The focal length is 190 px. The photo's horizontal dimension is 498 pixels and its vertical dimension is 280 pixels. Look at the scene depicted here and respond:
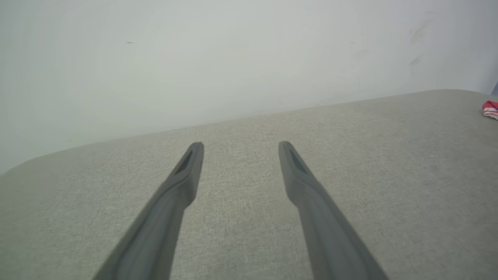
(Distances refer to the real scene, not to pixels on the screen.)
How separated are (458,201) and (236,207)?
9.18 inches

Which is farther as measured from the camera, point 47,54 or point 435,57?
point 435,57

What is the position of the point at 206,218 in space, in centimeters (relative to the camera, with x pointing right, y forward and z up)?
(-4.4, 19.6, -8.9)

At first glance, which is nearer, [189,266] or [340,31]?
[189,266]

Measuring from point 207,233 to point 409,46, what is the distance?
31.28 inches

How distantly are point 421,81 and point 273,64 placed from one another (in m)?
0.574

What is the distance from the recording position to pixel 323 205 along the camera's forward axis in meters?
0.066

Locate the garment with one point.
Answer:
(491, 109)

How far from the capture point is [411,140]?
0.275 metres

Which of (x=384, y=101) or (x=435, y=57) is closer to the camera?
(x=384, y=101)

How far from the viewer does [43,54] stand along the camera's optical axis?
43.1 centimetres

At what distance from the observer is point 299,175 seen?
7.9 cm

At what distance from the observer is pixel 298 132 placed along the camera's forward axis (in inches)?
12.81

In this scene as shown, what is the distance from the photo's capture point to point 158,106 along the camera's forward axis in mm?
543

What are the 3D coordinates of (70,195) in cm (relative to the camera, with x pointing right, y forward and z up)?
(-23.9, 24.3, -8.4)

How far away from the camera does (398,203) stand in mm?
190

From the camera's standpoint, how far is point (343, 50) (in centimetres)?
56.4

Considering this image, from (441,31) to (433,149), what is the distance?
24.35 inches
